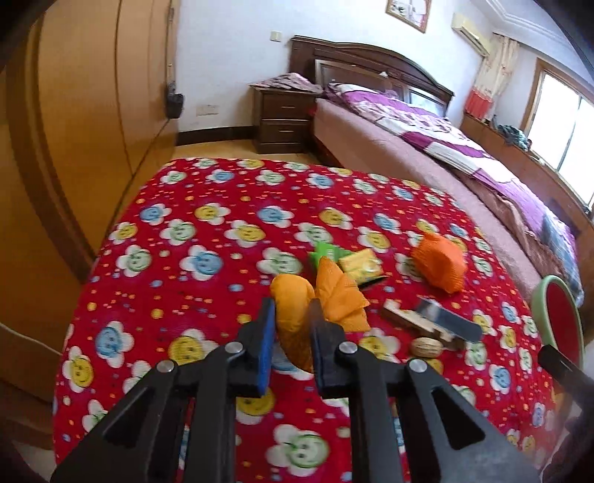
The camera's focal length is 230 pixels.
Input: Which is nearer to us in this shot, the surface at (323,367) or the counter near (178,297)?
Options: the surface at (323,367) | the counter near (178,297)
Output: the surface at (323,367)
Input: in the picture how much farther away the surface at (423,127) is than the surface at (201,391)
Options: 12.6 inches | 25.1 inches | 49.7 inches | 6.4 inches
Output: 49.7 inches
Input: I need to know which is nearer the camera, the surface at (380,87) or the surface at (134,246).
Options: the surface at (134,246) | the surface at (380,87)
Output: the surface at (134,246)
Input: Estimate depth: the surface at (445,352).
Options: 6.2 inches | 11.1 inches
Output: 6.2 inches
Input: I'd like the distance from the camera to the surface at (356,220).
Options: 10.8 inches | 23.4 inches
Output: 10.8 inches
